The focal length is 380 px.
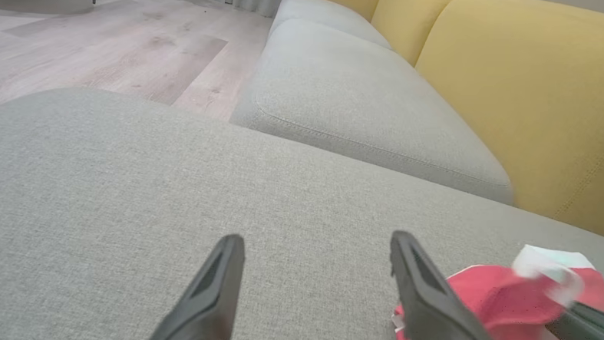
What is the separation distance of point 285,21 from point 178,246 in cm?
141.8

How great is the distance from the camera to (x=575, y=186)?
658mm

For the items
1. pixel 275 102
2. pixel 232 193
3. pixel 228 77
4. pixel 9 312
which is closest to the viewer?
pixel 9 312

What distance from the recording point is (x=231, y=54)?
2.150 metres

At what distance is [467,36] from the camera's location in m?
1.233

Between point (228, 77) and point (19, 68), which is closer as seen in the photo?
point (19, 68)

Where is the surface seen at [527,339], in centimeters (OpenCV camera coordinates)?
(14.2, 10.6, 21.9)

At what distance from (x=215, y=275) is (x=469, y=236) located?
13.71 inches

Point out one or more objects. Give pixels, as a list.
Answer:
- garment (514, 304)

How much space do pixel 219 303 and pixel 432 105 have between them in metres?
0.941

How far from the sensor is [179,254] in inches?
9.82

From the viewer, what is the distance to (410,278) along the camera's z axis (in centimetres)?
8.2

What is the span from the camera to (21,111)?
1.233 feet

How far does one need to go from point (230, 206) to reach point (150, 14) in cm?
244.4

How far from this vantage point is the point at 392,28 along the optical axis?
208.6 cm

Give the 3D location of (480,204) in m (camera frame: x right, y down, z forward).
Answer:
(0.231, 0.045, 0.476)

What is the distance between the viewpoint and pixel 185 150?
376mm

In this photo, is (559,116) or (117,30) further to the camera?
(117,30)
